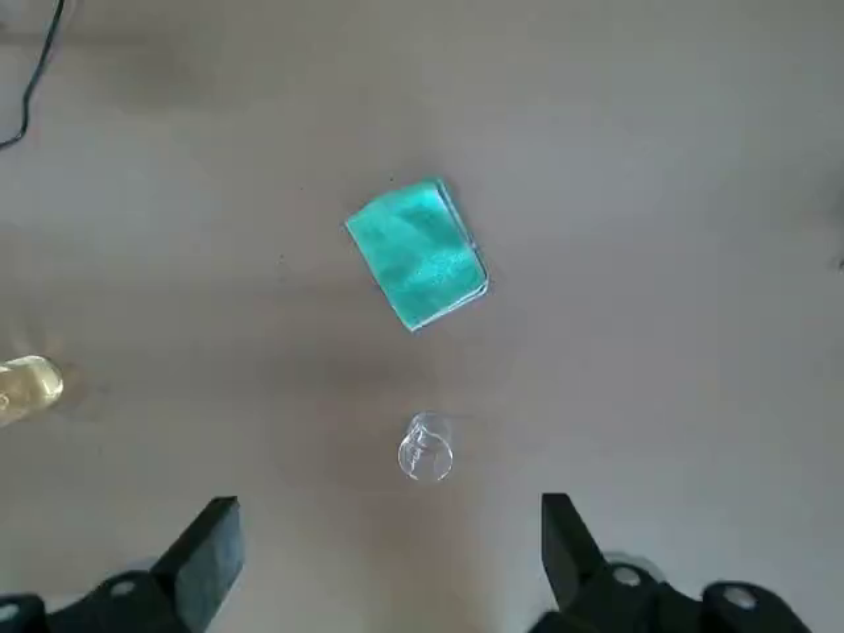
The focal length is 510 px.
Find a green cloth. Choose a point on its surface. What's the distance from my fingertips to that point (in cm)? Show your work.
Where the fingertips would meet: at (395, 497), depth ≈ 15.6 cm
Green cloth: at (412, 238), depth ≈ 56.6 cm
Ahead = object depth - fingertip depth = 56.6 - 15.6 = 41.0 cm
Right of the fingertips ≈ -0.4 cm
Down from the fingertips ≈ -14.4 cm
Total distance = sqrt(ahead^2 + right^2 + down^2) = sqrt(41.0^2 + (-0.4)^2 + (-14.4)^2) = 43.5 cm
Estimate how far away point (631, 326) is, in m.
0.581
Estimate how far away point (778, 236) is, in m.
0.548
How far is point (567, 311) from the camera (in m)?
0.584
